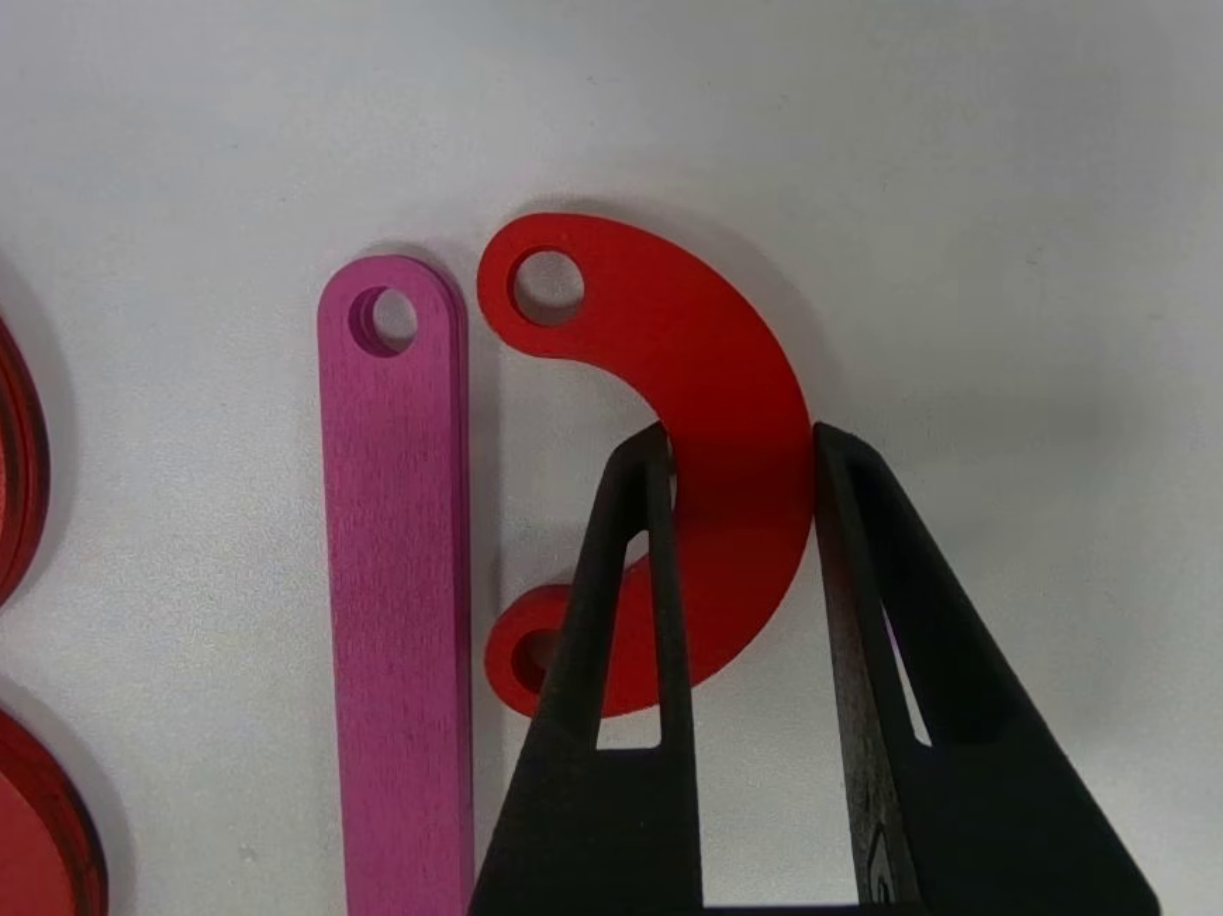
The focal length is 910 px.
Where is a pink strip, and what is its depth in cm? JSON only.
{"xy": [390, 391], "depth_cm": 11.4}
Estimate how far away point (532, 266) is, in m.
0.11
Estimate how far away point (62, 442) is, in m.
0.12
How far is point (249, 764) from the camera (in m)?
0.13
